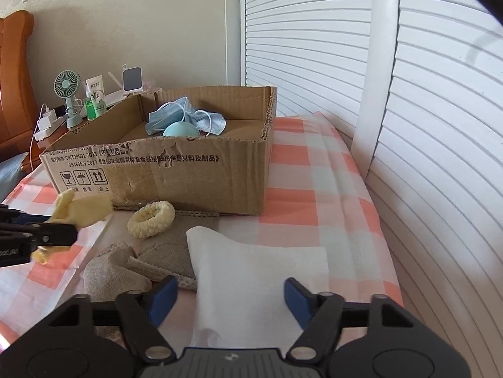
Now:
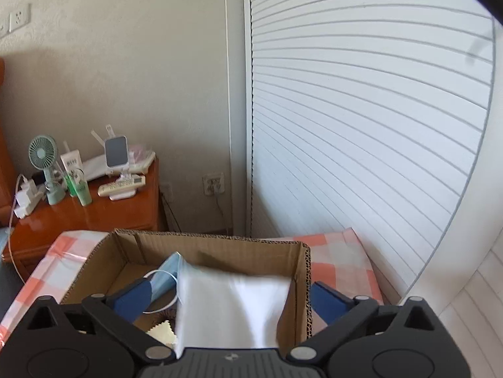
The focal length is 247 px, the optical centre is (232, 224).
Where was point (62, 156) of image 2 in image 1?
[87, 81]
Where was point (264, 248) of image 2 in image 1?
[246, 92]
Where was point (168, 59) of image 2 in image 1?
[176, 15]
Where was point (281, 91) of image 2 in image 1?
[267, 33]
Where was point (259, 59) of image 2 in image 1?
[251, 14]
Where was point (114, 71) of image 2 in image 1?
[131, 25]
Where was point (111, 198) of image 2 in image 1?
hidden
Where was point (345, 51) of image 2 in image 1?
out of view
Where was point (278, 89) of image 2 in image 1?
[265, 33]
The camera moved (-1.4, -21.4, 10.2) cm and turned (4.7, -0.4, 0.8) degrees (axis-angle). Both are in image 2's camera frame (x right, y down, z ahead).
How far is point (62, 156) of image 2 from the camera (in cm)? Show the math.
Same point in image 1: (87, 81)
Lens distortion: too large to triangulate
Depth ~ 49.4 cm
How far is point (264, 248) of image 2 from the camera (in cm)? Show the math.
Same point in image 1: (246, 92)
Lens distortion: too large to triangulate
Depth ~ 27.8 cm
